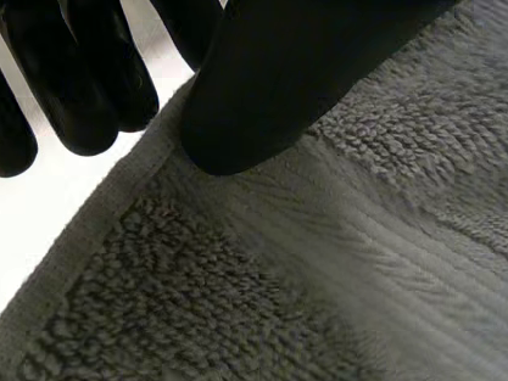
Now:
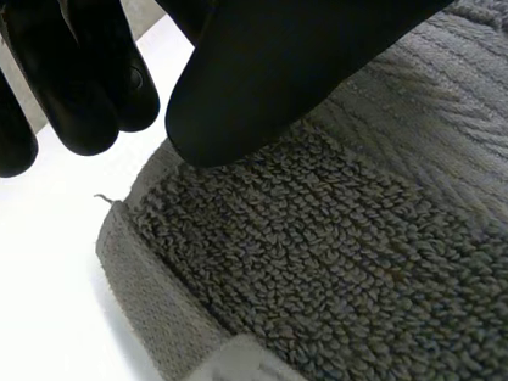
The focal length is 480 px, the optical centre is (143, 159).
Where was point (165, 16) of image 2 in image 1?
hidden
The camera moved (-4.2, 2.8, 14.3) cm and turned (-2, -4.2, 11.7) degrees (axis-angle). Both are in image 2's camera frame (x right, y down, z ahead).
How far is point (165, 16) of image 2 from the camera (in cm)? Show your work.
Match in image 1: hidden, so can't triangulate
Depth ≈ 56.7 cm
